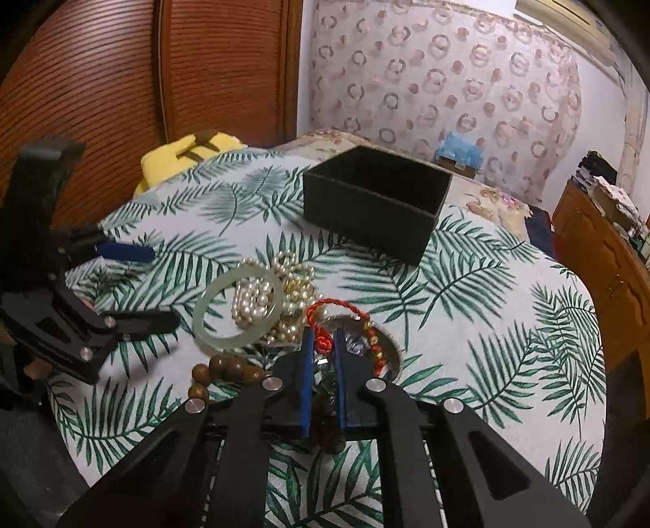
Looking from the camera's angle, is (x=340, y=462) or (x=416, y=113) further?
(x=416, y=113)

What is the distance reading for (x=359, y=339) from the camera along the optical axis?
0.16m

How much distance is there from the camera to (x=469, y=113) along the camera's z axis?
1.39 meters

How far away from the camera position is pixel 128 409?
0.11m

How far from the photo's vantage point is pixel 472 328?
0.571 feet

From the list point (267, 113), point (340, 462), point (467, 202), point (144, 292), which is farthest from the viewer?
point (267, 113)

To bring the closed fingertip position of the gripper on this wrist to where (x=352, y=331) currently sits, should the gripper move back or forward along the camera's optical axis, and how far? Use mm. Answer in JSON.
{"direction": "forward", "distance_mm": 35}

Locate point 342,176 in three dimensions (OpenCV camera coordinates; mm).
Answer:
(23, -118, 289)

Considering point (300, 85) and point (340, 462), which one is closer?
point (340, 462)

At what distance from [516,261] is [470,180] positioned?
113.9 centimetres

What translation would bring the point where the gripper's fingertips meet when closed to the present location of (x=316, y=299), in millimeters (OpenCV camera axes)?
(-6, -18, 50)

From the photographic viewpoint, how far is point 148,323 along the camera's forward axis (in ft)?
0.39

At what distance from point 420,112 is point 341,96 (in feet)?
2.28

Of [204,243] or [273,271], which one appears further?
[204,243]

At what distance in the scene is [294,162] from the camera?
0.38m

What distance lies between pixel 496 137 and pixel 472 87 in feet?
1.44

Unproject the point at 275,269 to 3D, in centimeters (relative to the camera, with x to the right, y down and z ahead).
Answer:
(-4.0, -0.4, 20.4)

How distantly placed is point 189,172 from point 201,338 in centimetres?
33.7

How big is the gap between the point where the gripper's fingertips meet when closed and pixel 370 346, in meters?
0.04

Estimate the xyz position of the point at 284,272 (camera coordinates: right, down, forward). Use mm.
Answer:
(-32, -1, 201)

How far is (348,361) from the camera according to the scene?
0.316 ft

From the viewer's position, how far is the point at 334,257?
224 mm

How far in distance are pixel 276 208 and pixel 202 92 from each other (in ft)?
2.88

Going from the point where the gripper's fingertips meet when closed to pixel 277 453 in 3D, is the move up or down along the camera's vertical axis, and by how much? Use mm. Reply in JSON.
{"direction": "down", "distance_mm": 65}

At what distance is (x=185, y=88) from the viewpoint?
628 mm

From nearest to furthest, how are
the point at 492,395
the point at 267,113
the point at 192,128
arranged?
the point at 492,395 → the point at 192,128 → the point at 267,113

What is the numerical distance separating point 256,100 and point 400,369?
1.29 metres
